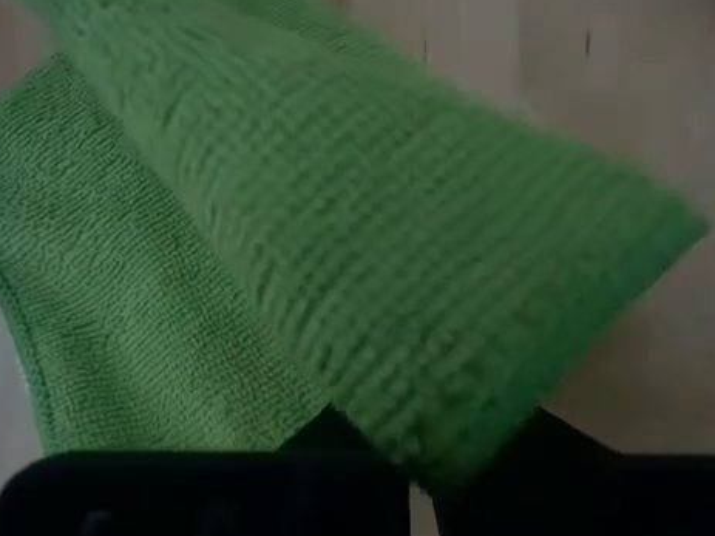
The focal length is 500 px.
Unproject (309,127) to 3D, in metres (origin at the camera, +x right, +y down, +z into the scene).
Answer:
(-0.009, -0.026, 0.093)

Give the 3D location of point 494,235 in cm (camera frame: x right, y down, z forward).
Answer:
(2.1, -0.5, 7.7)

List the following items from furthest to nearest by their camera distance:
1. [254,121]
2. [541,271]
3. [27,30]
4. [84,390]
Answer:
[27,30]
[84,390]
[254,121]
[541,271]

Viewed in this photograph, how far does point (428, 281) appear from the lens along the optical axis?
76 millimetres

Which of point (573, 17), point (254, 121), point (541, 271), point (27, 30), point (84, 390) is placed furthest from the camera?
point (27, 30)

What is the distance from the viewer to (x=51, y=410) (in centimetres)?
14.6

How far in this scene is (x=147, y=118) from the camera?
0.373 feet

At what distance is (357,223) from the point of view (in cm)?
8.2

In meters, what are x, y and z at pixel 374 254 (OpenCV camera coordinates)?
(0.003, -0.002, 0.079)

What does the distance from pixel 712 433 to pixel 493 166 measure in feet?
0.233

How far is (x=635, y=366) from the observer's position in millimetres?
103

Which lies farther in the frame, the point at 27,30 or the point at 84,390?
the point at 27,30

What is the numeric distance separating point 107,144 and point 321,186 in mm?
102

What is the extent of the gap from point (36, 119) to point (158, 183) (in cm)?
5.4

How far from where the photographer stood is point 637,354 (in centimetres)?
10.3

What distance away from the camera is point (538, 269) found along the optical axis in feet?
0.242

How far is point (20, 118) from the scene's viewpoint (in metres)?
0.166

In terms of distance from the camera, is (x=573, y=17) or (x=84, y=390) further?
(x=84, y=390)

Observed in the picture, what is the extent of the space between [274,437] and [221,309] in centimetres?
3.6

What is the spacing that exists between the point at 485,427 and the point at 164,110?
3.64 inches

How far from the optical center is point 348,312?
78 mm

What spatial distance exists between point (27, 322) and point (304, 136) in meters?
0.117

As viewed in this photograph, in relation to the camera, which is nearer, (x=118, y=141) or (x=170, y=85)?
(x=170, y=85)
